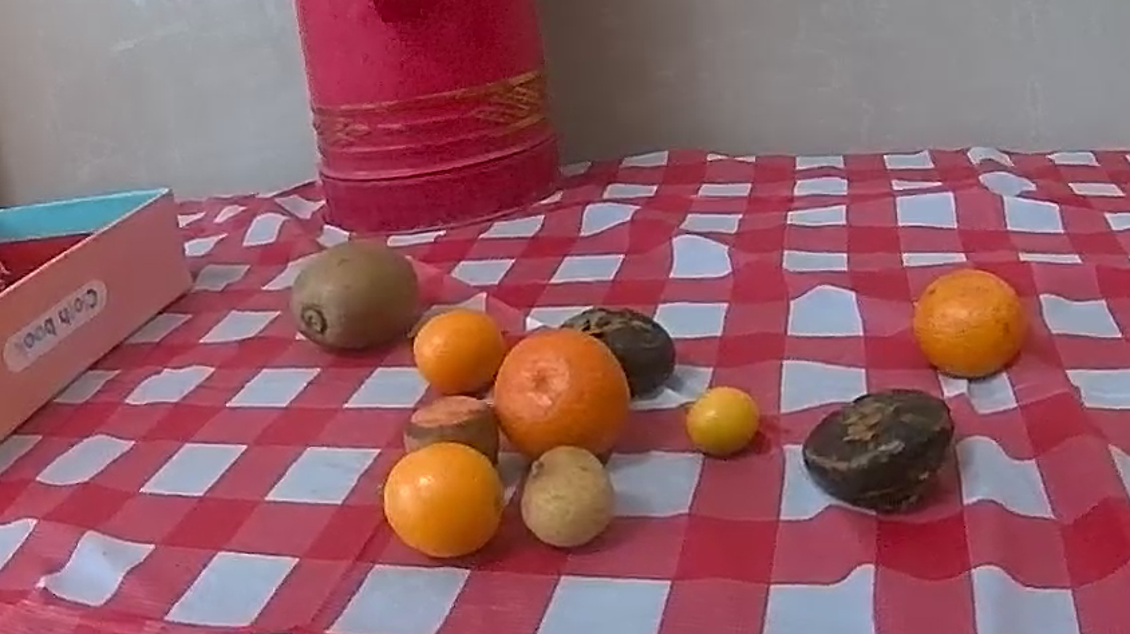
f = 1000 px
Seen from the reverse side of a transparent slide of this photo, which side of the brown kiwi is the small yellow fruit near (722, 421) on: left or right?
left
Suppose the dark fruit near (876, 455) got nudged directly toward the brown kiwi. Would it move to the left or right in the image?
left
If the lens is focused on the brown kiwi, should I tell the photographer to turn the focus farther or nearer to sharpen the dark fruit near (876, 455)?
nearer
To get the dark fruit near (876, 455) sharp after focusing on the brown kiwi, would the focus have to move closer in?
yes
